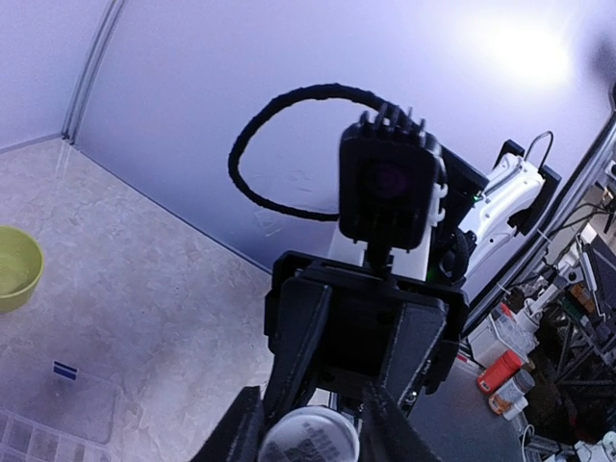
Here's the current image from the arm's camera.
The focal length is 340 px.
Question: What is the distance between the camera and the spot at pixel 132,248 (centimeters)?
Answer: Maybe 47.8 cm.

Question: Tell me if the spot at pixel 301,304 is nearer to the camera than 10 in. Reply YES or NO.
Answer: YES.

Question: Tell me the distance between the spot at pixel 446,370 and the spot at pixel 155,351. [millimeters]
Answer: They're about 334 mm apart.

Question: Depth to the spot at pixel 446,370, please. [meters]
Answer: The spot at pixel 446,370 sits about 0.154 m away.

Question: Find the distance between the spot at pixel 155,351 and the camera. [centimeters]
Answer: The spot at pixel 155,351 sits about 36.0 cm away.

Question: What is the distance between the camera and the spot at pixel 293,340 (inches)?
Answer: That's 4.9 in.

